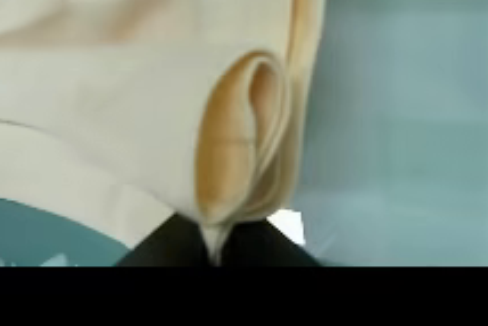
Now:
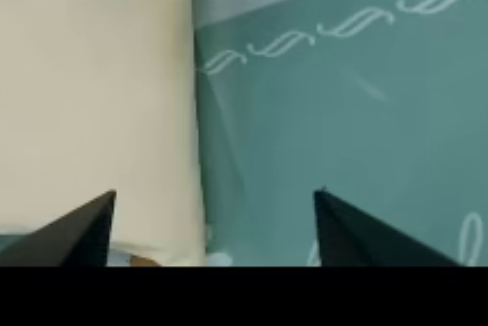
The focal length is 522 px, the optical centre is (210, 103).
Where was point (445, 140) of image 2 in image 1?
out of view
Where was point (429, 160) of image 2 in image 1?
out of view
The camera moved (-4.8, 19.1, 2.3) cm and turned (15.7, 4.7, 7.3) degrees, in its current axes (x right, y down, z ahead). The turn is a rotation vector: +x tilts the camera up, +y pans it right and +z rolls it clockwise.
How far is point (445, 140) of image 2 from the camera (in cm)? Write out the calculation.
In image 1: out of view, so can't triangulate
Depth by eye ~ 22.9 cm
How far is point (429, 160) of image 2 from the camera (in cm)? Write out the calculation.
In image 1: out of view, so can't triangulate
Depth by eye ~ 23.4 cm
